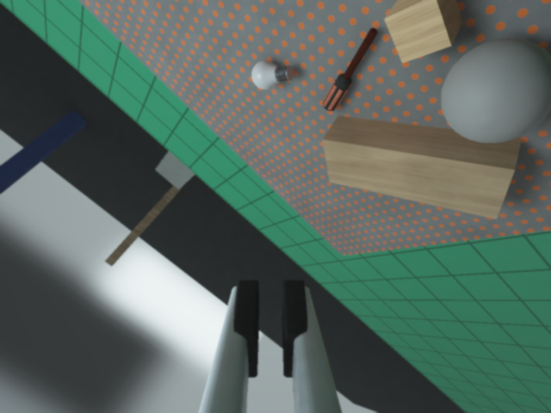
The left-right offset of the surface at (328, 30) with respect to the end effector is 49 millimetres right.
The left-right offset of the screwdriver with respect to the end effector is 67 millimetres right.
The left-right offset of the cube seen at (423, 26) with respect to the end effector is 100 millimetres right.
The left-right offset of the block seen at (421, 163) with respect to the end effector is 131 millimetres right.
The left-right offset of the ball with respect to the end effector is 135 millimetres right.
